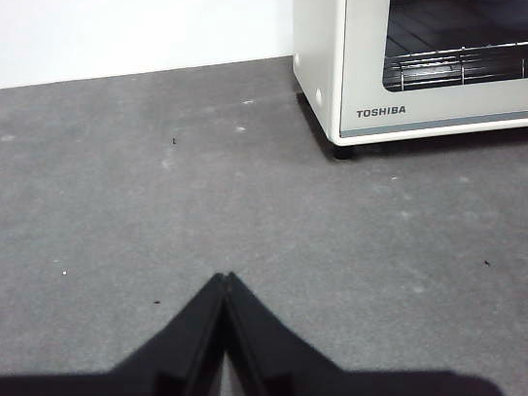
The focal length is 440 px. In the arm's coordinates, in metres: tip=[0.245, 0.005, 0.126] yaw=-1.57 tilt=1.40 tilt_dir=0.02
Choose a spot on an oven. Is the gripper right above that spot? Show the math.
Oven: at (434, 63)
Where the gripper would land: below the picture
Gap right in the picture ≈ 0.165 m
Gap up in the picture ≈ 0.269 m
Picture right, in the arm's axes = (cos(yaw), sin(yaw)) = (cos(-1.57), sin(-1.57)) = (0.001, -1.000)
Picture up, in the arm's axes = (-sin(yaw), cos(yaw)) = (1.000, 0.001)
Move = gap right × picture right + gap up × picture up = 0.165 × (0.001, -1.000) + 0.269 × (1.000, 0.001) = (0.269, -0.165) m
Goal = tip + move = (0.245, 0.005) + (0.269, -0.165) = (0.514, -0.160) m
Distance to move = √(0.269² + (-0.165)²) = 0.316 m
Lined up (within 0.02 m)? 0.316 ≥ 0.02, so no
